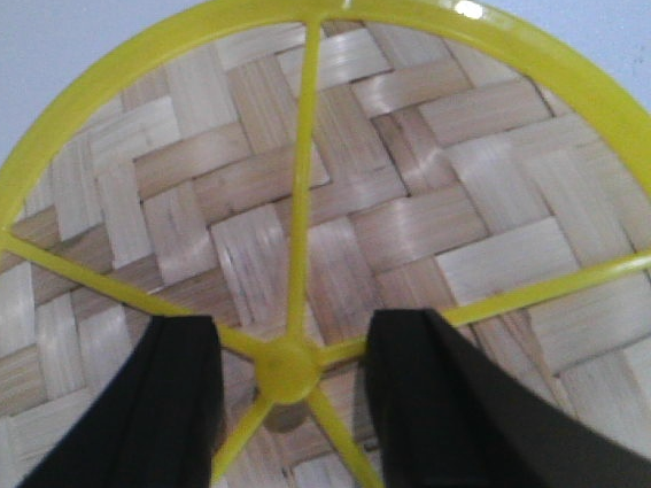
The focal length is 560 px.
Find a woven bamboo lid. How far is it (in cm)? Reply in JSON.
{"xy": [463, 188], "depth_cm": 14.8}
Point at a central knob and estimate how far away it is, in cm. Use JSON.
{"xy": [287, 370], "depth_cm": 13.7}
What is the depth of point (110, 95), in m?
0.18
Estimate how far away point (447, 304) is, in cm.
13.9
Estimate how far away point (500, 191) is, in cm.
14.8
